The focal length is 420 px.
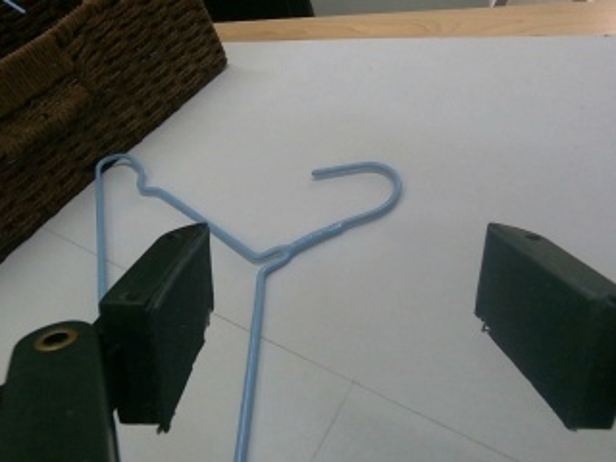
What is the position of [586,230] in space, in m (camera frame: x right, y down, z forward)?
(0.132, 0.000, 0.197)

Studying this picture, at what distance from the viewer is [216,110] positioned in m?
0.39

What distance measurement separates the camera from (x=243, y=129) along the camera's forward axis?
0.35 meters

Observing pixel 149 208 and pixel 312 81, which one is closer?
pixel 149 208

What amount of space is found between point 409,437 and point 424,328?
47 millimetres

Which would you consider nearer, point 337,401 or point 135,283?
point 135,283

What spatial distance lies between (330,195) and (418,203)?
0.184 feet

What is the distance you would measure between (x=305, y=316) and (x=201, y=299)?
4.87 inches

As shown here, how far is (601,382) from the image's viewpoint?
2.76 inches

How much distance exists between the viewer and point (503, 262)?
3.60 inches

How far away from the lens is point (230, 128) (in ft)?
1.17

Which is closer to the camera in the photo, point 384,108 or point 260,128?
point 384,108

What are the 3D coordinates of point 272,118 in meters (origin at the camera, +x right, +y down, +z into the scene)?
(-0.030, -0.094, 0.348)

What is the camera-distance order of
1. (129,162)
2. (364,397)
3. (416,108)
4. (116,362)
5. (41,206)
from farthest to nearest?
1. (129,162)
2. (41,206)
3. (416,108)
4. (364,397)
5. (116,362)

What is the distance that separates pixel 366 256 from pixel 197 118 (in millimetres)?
242

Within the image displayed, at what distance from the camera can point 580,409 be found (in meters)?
0.07

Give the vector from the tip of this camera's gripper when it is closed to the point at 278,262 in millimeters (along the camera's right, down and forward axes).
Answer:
(-25, 12, 124)

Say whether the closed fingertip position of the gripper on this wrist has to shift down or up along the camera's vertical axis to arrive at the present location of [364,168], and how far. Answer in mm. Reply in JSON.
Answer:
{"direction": "up", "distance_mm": 47}

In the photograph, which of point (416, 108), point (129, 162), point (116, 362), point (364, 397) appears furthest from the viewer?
point (129, 162)

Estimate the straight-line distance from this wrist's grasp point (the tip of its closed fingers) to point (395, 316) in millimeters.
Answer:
96

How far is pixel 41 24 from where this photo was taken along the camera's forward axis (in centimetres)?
51.0

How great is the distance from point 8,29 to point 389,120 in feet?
1.57

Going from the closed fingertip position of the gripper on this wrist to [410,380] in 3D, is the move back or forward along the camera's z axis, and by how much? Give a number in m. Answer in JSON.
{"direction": "forward", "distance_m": 0.063}

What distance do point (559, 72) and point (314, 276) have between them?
21.8 centimetres

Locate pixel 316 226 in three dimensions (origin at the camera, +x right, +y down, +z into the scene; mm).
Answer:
(5, -3, 251)

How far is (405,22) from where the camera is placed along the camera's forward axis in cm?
43.9

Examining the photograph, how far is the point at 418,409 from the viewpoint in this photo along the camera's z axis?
0.17 metres
